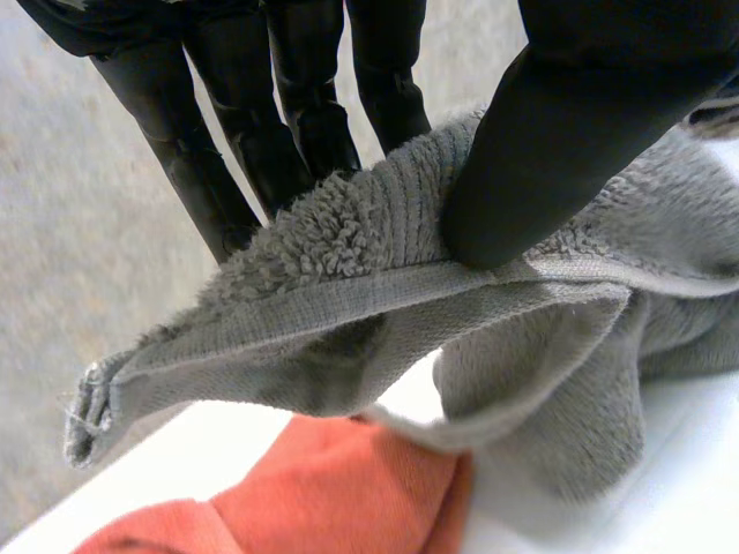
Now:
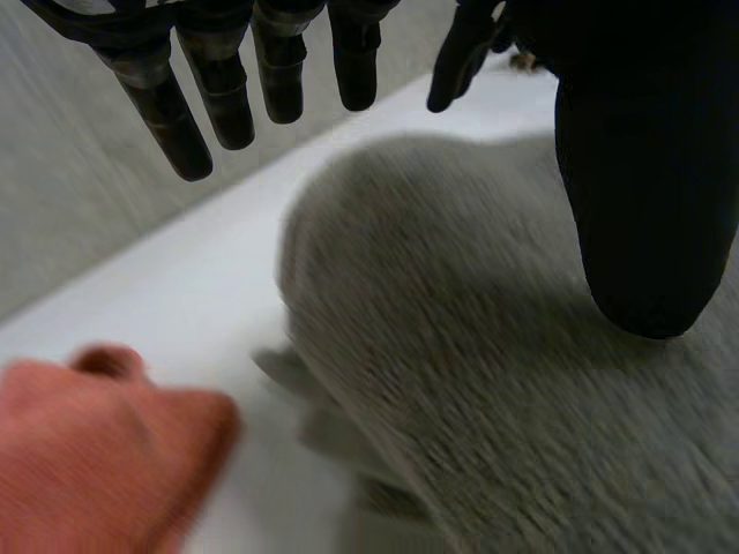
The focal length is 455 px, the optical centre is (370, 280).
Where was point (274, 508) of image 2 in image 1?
[521, 518]
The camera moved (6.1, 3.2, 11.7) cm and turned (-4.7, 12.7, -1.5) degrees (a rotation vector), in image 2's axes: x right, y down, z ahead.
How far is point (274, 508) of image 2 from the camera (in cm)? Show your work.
In image 1: (521, 518)
Lens distortion: small
Corrected for the turn = (521, 518) rotated by (4.7, -12.7, 1.5) degrees = (406, 465)
Parallax in x = 406 − 274 = 132 px
Pixels from centre = 406 − 370 = 36 px
Depth = (focal length × move right − pixels from centre × move ahead) / parallax = (455 × 6.1 − 36 × 11.7) / 132 = (2775.5 − 421.2) / 132 = 2354.3 / 132 = 17.8 cm
